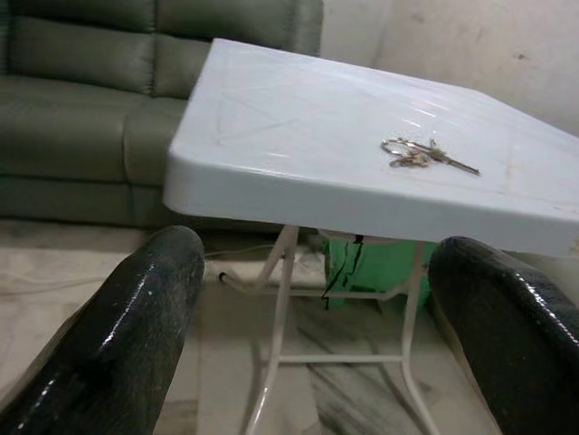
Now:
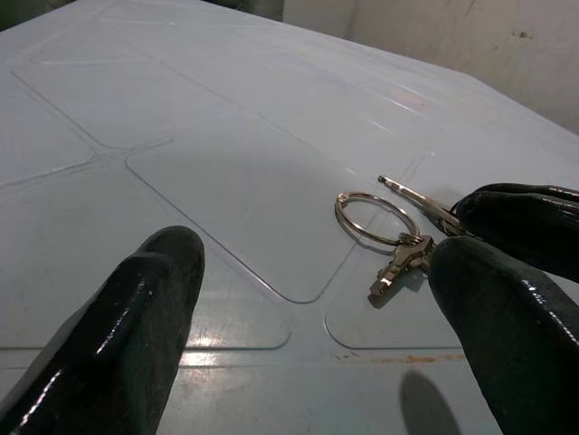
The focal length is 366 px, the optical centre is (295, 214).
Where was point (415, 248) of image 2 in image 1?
[416, 156]
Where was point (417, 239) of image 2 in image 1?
[417, 153]
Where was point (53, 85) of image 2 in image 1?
[243, 99]
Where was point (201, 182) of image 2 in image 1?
[323, 134]
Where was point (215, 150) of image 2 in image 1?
[323, 124]
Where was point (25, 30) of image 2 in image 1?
[207, 75]
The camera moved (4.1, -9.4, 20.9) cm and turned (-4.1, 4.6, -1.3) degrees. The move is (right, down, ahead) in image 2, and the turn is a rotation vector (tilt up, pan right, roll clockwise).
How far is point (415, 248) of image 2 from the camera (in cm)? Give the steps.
Match in image 1: (416, 156)
Lens distortion: small
Corrected for the turn = (416, 156) rotated by (4.1, -4.6, 1.3) degrees = (387, 133)
Shift in y = 133 − 248 = -115 px
Pixels from centre = 133 − 214 = -81 px
Depth = (focal length × move down − pixels from centre × move ahead) ÷ shift = (366 × (-9.4) − (-81) × 20.9) ÷ (-115) = (-3440.4 − (-1692.9)) ÷ (-115) = -1747.5 ÷ (-115) = 15.2 cm
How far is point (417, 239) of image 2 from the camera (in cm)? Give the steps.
Match in image 1: (417, 153)
Lens distortion: small
Corrected for the turn = (417, 153) rotated by (4.1, -4.6, 1.3) degrees = (388, 130)
Shift in y = 130 − 239 = -109 px
Pixels from centre = 130 − 214 = -84 px
Depth = (focal length × move down − pixels from centre × move ahead) ÷ shift = (366 × (-9.4) − (-84) × 20.9) ÷ (-109) = (-3440.4 − (-1755.6)) ÷ (-109) = -1684.8 ÷ (-109) = 15.5 cm
